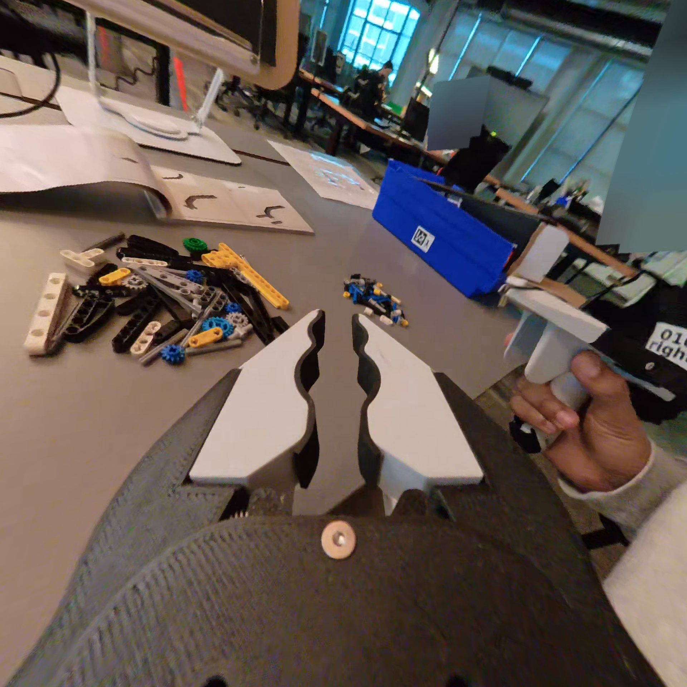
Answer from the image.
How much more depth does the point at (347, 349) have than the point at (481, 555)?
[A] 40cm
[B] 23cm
B
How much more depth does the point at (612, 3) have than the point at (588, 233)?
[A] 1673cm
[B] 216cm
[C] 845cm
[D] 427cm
B
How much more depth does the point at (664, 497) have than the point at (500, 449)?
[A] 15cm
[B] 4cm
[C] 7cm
A
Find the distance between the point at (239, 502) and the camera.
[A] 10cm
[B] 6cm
B
